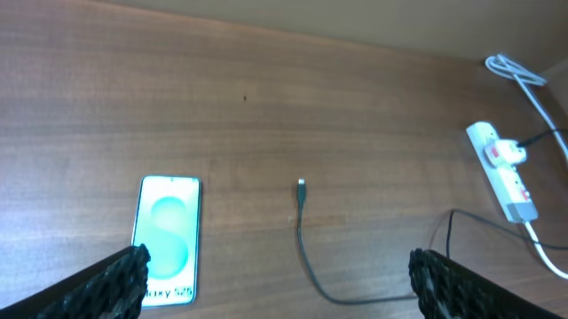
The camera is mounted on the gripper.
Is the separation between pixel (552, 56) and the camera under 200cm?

yes

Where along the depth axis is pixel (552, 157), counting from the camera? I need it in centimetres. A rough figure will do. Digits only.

66

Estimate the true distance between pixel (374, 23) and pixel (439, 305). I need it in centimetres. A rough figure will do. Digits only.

62

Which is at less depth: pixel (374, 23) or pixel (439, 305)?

pixel (439, 305)

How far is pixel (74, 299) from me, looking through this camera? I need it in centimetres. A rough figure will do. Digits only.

6

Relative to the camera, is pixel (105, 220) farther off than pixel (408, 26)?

no

